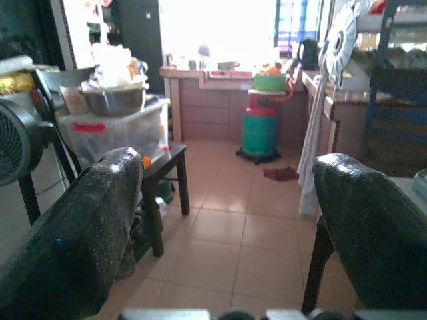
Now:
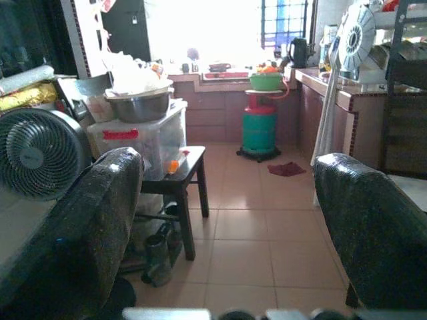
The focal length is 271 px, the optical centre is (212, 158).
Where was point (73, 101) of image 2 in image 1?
[51, 91]
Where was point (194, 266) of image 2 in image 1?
[159, 263]
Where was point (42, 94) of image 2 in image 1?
[17, 83]
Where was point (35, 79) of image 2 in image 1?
[9, 68]
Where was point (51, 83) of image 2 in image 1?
[28, 73]
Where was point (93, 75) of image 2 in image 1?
[79, 67]
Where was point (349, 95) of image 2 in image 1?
[332, 102]
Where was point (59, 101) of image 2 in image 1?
[35, 91]
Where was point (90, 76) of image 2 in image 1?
[76, 68]
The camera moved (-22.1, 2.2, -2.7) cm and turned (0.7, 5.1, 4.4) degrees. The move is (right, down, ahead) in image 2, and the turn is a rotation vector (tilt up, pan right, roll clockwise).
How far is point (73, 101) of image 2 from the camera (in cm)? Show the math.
Match in image 1: (51, 91)
Lens distortion: small
Corrected for the turn = (51, 91) rotated by (-0.7, -5.1, -4.4) degrees = (12, 105)
Parallax in x = 12 − 73 = -61 px
Pixels from centre = 12 − 212 = -200 px
Depth = (focal length × move right − pixels from centre × move ahead) ÷ parallax = (271 × (-22.1) − (-200) × (-2.7)) ÷ (-61) = (-5989.1 − 540) ÷ (-61) = -6529.1 ÷ (-61) = 107.0 cm
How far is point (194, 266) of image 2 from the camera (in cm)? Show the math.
Match in image 1: (159, 263)
Lens distortion: small
Corrected for the turn = (159, 263) rotated by (-0.7, -5.1, -4.4) degrees = (142, 274)
Parallax in x = 142 − 194 = -52 px
Pixels from centre = 142 − 212 = -70 px
Depth = (focal length × move right − pixels from centre × move ahead) ÷ parallax = (271 × (-22.1) − (-70) × (-2.7)) ÷ (-52) = (-5989.1 − 189) ÷ (-52) = -6178.1 ÷ (-52) = 118.8 cm
